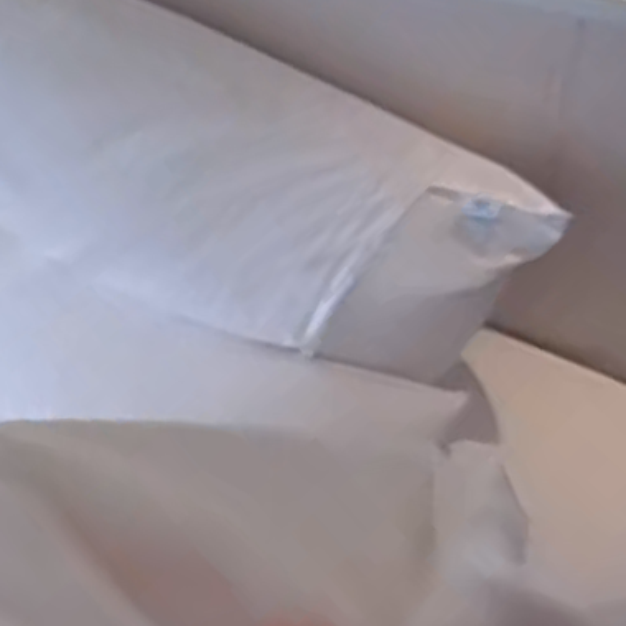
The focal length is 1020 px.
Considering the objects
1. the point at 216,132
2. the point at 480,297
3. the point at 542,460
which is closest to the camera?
the point at 216,132

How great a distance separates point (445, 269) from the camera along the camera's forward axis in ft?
3.220

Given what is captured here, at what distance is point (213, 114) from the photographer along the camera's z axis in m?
0.929

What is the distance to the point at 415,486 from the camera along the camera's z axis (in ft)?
2.218

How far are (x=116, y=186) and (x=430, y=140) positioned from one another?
300mm

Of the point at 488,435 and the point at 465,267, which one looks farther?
the point at 488,435

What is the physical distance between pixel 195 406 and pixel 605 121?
1.583 feet

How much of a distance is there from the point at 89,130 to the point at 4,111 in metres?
0.079

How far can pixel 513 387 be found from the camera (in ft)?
3.847

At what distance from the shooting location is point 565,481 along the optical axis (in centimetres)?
116.5

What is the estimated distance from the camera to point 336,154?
0.927 metres

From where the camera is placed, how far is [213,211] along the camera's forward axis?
936mm

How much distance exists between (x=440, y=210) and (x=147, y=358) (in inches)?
12.24

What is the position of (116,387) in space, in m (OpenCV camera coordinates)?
(-0.190, 0.072, 0.977)

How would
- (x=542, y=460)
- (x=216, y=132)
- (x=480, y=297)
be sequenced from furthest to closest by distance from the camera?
(x=542, y=460)
(x=480, y=297)
(x=216, y=132)

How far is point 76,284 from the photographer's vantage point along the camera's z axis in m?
0.976

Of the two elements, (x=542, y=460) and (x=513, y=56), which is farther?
(x=542, y=460)

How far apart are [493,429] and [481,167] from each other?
13.55 inches

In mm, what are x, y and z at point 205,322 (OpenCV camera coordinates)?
(-104, 9, 984)

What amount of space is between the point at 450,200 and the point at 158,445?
0.565m

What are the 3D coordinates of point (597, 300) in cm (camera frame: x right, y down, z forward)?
(33.1, -1.5, 121.7)

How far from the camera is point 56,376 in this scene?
0.975 m
